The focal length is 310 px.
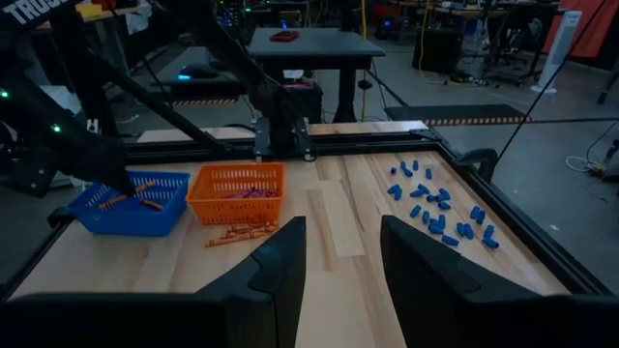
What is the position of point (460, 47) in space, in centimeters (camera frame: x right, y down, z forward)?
(203.8, -174.1, 427.4)

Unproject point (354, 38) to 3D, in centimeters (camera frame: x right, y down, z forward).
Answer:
(16.9, -54.1, 124.1)

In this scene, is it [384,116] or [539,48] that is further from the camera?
[539,48]

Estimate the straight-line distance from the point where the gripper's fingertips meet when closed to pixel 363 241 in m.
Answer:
0.395

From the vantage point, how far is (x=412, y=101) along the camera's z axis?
3.496 meters

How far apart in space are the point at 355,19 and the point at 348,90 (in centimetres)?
116.4

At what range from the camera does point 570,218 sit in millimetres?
1799

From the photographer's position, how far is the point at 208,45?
51.2 cm

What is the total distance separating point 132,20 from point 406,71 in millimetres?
3547

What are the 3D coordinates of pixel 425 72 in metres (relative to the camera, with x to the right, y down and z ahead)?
(1.623, -1.464, 4.495)

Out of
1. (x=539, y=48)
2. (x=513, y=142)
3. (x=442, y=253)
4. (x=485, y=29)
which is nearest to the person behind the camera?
(x=442, y=253)

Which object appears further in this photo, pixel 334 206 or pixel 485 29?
pixel 485 29

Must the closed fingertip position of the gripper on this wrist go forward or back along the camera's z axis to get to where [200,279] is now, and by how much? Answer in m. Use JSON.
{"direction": "forward", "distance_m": 0.311}

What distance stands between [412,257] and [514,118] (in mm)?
3681

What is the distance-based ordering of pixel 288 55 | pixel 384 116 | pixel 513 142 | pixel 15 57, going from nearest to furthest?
1. pixel 15 57
2. pixel 288 55
3. pixel 513 142
4. pixel 384 116

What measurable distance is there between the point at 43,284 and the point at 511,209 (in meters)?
0.707

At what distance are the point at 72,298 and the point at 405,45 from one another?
6416mm

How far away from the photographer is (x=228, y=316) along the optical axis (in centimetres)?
3.7

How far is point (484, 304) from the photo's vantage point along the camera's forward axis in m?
0.052

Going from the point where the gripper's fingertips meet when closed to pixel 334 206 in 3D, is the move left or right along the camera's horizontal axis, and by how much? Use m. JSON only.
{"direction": "right", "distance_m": 0.029}

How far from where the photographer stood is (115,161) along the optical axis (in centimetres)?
44.1

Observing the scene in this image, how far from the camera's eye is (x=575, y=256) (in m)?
1.551

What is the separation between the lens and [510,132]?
2830 mm

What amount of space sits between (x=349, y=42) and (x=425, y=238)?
121.9cm

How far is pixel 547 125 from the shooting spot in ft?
9.762

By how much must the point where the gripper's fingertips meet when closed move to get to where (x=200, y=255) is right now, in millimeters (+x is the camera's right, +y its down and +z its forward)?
(-172, 98, 347)

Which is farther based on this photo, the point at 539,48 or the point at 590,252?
the point at 539,48
